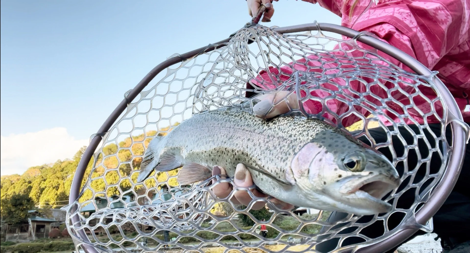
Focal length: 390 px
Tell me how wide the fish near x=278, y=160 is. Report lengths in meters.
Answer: 0.119m wide.
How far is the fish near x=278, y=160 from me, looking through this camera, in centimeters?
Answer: Roughly 57.6cm from the viewpoint.
